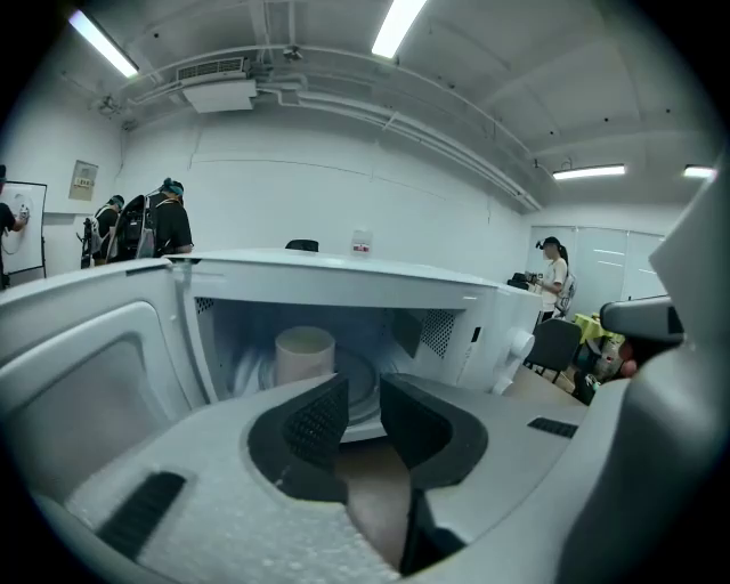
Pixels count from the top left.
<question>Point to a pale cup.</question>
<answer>column 305, row 354</answer>
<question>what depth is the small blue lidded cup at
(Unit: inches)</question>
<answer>I can't find the small blue lidded cup in this picture.</answer>
